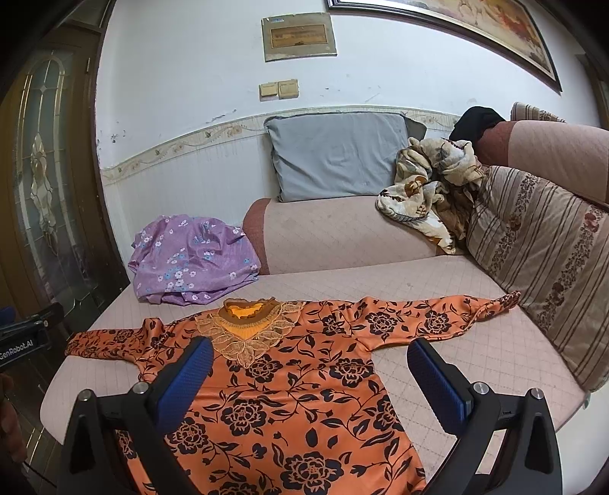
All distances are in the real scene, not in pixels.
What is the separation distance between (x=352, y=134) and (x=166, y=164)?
88.7cm

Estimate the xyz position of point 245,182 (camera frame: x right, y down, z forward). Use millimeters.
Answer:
(-284, -386, 978)

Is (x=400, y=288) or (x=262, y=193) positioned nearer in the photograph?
(x=400, y=288)

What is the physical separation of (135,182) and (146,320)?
911 millimetres

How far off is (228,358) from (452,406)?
45.0cm

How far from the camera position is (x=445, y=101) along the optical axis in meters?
0.79

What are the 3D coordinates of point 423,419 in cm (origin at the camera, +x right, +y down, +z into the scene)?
(17.6, 23.3, 27.1)

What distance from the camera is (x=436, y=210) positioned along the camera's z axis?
0.76 metres

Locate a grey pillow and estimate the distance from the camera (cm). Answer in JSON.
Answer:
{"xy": [338, 156], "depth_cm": 83.2}

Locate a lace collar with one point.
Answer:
[246,348]

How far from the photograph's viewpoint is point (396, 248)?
780 mm

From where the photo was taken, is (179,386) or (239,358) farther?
(239,358)

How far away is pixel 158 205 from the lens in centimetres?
100.5

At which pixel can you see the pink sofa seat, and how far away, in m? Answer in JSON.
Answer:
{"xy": [449, 354], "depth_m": 0.379}

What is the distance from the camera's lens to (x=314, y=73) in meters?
0.77

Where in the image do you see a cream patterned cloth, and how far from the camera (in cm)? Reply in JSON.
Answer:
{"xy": [430, 190], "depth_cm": 73.5}

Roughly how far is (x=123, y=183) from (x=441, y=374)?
1.48m

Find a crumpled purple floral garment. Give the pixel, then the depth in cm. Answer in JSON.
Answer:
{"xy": [190, 262], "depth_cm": 69.2}

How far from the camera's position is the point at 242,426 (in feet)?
0.94

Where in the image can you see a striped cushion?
(540, 259)

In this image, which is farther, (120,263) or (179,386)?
(120,263)

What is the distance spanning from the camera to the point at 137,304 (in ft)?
2.11

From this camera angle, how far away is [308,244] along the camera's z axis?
0.79 meters
